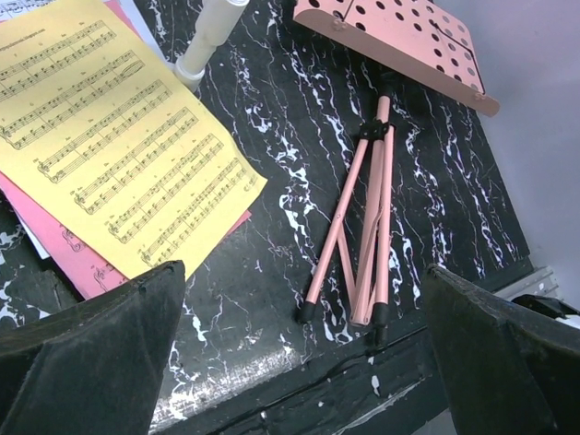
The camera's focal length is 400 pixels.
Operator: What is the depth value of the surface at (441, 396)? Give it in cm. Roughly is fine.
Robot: 58
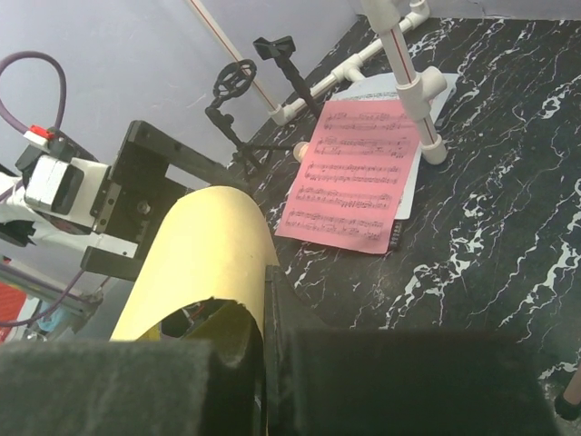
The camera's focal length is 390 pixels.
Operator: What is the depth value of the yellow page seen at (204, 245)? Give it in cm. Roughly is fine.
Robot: 13
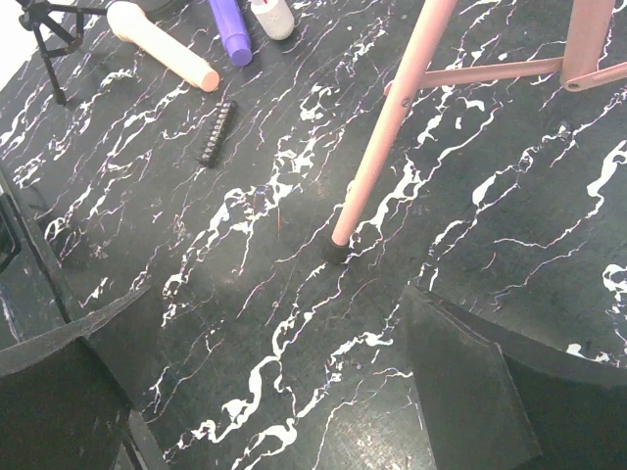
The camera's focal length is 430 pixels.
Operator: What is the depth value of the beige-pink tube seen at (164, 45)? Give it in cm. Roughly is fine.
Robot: 50
